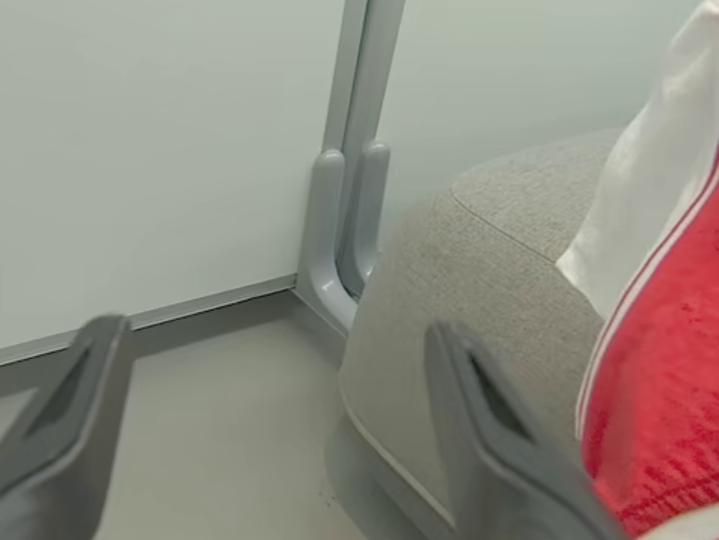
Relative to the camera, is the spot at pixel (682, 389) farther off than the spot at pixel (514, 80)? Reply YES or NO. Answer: NO
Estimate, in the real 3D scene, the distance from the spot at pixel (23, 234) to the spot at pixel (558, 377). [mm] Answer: 463
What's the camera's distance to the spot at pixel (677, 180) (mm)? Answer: 251
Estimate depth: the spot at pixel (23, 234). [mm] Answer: 630
